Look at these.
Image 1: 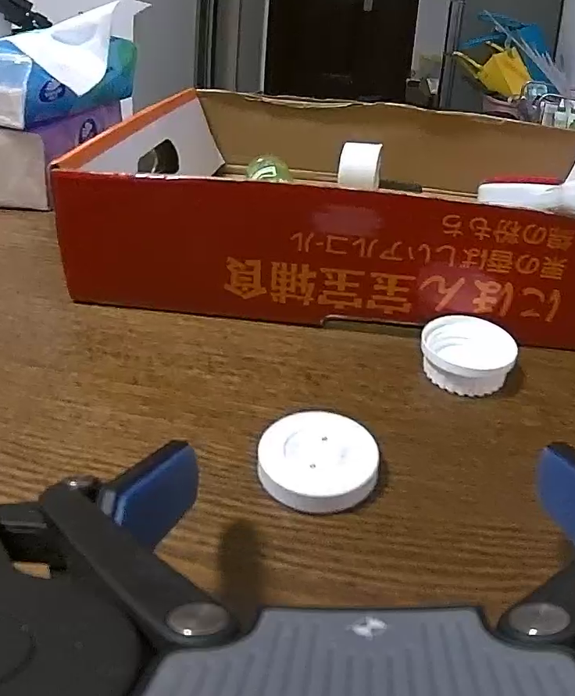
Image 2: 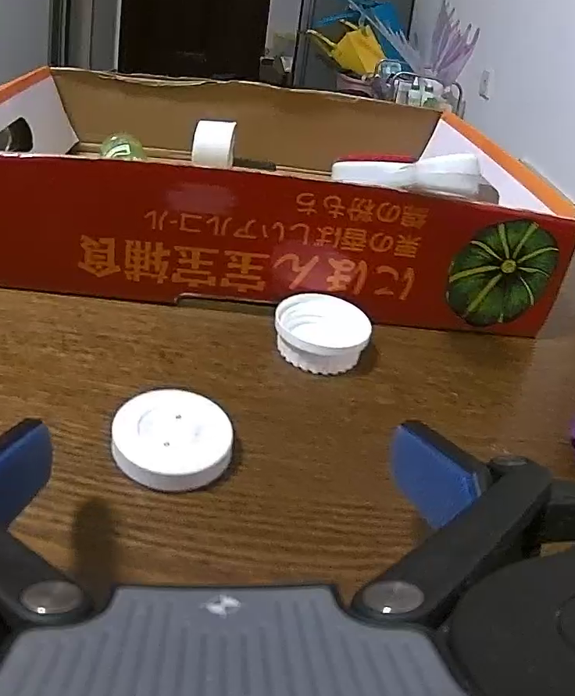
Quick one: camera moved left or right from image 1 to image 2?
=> right
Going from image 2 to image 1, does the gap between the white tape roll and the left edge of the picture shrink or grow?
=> grow
